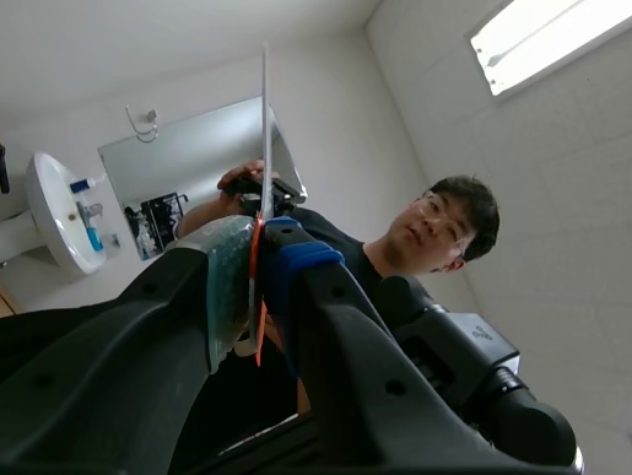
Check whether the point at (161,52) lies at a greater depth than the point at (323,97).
no
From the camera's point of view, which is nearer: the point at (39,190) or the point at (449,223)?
the point at (449,223)
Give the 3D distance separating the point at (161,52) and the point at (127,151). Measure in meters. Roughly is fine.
0.6 m
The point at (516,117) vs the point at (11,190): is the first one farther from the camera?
no
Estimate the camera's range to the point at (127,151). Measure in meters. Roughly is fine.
2.3 m
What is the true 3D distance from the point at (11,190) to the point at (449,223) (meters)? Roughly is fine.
2.0 m
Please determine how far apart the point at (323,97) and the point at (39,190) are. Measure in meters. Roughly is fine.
1.3 m
